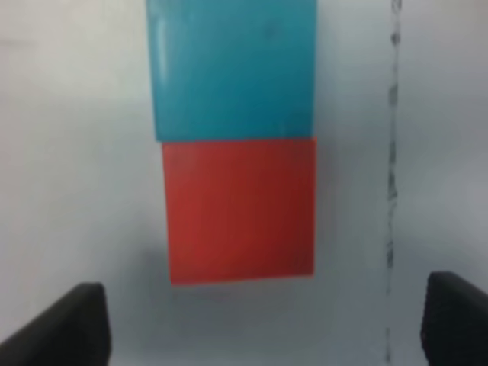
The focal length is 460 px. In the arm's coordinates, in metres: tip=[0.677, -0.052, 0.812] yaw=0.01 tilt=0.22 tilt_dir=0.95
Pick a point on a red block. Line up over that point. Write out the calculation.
Red block: at (261, 215)
Where the gripper would land: (248, 281)
Gap right in the image ≈ 0.003 m
Gap up in the image ≈ 0.019 m
Image right, in the arm's axes = (cos(yaw), sin(yaw)) = (cos(0.01), sin(0.01)) = (1.000, 0.010)
Image up, in the arm's axes = (-sin(yaw), cos(yaw)) = (-0.010, 1.000)
Move = gap right * image right + gap up * image up = 0.003 * (1.000, 0.010) + 0.019 * (-0.010, 1.000) = (0.003, 0.019) m
Goal = tip + move = (0.677, -0.052) + (0.003, 0.019) = (0.680, -0.033) m
Length of the move = sqrt(0.003^2 + 0.019^2) = 0.019 m
Lined up already (within 0.02 m)? 0.019 < 0.02, so yes
